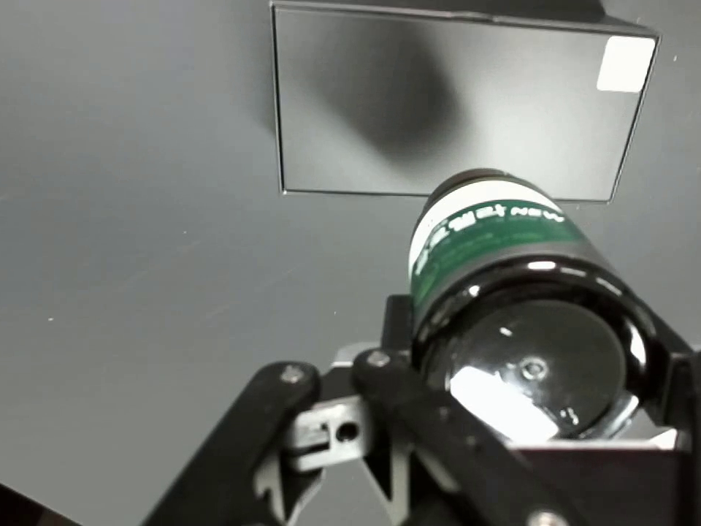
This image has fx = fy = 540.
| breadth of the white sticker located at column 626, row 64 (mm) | 27 |
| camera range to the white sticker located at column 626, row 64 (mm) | 283 |
